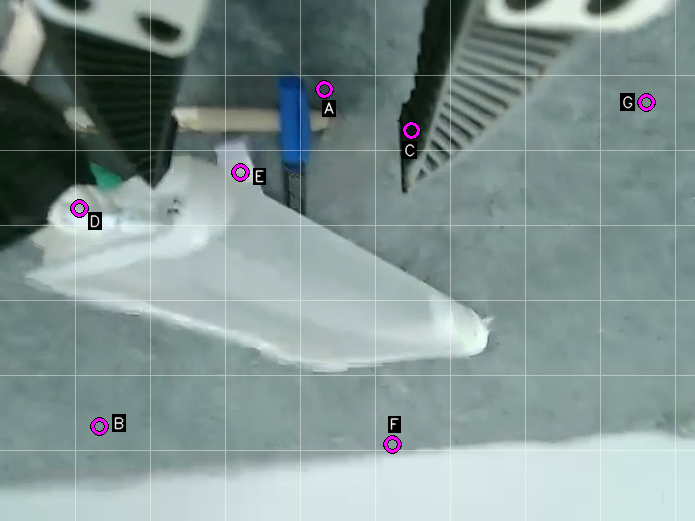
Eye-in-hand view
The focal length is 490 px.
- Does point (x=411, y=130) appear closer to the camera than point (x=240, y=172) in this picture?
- Yes
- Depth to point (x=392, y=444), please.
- 43.4 cm.
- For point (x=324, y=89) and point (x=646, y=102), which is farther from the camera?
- The farther one is point (x=646, y=102).
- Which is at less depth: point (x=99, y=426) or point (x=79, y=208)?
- Point (x=79, y=208) is closer to the camera.
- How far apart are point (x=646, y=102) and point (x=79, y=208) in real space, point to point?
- roughly 26.5 cm
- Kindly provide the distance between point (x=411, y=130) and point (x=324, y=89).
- Somewhere around 11.5 cm.
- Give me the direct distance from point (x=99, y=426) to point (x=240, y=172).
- About 23.3 cm.
